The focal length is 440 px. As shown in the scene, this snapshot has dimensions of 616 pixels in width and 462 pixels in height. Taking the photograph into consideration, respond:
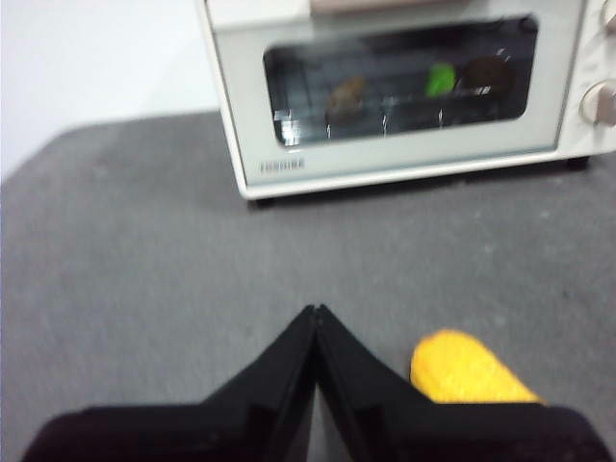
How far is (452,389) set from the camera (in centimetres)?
21.0

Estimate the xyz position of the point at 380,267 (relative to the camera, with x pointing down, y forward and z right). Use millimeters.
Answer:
(29, 351, 52)

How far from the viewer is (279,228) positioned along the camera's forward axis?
41.1 centimetres

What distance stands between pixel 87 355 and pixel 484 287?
11.17 inches

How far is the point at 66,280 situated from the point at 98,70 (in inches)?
18.33

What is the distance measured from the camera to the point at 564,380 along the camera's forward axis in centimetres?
25.2

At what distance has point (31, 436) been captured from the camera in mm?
252

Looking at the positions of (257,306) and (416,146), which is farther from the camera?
(416,146)

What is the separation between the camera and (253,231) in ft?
1.35

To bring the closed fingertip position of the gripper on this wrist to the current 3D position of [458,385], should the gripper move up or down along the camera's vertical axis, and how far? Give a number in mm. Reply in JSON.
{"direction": "down", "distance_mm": 44}

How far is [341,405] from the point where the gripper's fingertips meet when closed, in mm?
39

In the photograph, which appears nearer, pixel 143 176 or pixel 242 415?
pixel 242 415

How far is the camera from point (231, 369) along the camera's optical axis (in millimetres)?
280

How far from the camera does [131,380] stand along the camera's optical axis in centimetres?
28.0

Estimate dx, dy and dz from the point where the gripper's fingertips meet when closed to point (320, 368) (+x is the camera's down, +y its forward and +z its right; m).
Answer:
(0.006, -0.010, 0.000)

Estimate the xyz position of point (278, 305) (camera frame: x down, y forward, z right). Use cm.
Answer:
(5.5, 32.4, -2.8)

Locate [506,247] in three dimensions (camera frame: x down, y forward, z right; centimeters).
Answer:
(1.3, 35.6, 15.5)

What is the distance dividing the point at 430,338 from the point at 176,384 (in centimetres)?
15.8

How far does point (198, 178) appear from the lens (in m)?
0.52

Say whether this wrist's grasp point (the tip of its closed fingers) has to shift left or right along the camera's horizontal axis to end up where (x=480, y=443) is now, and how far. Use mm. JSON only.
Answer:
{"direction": "right", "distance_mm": 18}

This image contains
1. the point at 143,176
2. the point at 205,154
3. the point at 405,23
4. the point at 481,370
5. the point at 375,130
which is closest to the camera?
the point at 481,370

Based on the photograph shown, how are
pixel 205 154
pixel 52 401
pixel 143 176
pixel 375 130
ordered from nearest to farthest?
pixel 52 401 < pixel 375 130 < pixel 143 176 < pixel 205 154

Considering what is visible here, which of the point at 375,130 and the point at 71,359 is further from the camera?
the point at 375,130

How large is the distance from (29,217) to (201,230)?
0.683 feet

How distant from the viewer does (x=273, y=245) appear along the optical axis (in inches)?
15.32

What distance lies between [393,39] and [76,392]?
0.34 meters
